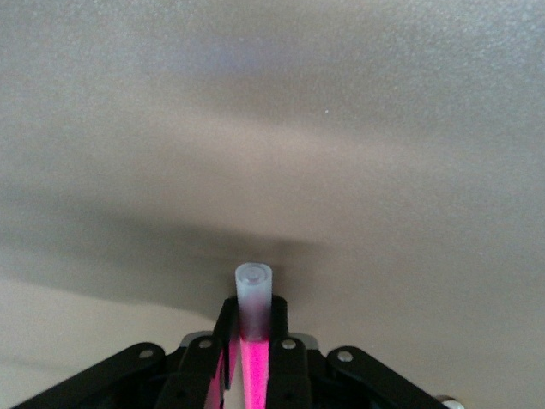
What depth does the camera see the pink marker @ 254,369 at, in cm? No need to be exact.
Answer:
I'd estimate 16 centimetres.
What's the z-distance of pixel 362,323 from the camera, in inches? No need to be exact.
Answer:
Roughly 6 inches from the viewpoint.
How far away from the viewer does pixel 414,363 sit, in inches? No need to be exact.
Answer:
It's 7 inches away.
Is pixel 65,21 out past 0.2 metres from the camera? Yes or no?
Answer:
no
